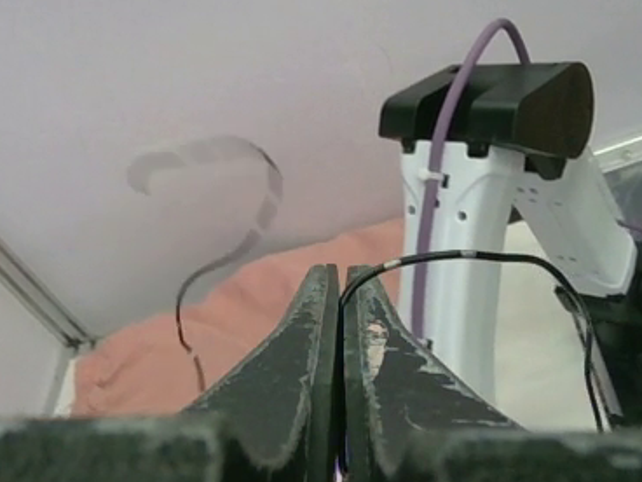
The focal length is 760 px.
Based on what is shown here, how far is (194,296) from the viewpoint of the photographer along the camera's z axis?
1148 millimetres

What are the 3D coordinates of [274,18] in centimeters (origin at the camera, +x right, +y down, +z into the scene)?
(-5.2, -25.5, 84.9)

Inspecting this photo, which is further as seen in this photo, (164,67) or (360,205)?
(360,205)

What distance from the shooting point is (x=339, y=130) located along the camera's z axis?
95.1 cm

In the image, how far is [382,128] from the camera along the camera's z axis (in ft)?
1.513

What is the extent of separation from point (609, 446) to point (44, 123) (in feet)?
3.243

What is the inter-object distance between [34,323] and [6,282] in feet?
0.251

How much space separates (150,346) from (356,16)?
0.501 meters

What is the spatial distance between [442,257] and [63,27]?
2.018 ft

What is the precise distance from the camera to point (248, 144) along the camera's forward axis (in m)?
0.965

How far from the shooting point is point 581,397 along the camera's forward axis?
74.8 cm

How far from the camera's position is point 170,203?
103.0 centimetres

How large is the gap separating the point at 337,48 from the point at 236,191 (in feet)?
0.827

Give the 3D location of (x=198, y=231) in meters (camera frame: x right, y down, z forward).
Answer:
(-0.171, -0.015, 1.066)

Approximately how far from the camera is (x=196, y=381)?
942mm

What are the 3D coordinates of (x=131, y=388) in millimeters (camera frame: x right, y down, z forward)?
(-234, 181, 963)

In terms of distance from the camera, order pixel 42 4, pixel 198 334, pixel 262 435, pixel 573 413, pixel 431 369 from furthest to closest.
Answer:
pixel 198 334 > pixel 42 4 > pixel 573 413 > pixel 431 369 > pixel 262 435

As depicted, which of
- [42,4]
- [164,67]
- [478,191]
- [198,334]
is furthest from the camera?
[198,334]

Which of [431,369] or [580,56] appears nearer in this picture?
[431,369]

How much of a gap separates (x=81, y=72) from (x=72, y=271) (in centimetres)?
33.5

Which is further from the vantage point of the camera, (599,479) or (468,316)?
(468,316)

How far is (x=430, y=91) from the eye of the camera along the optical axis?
17.95 inches

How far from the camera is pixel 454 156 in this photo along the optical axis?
431 mm
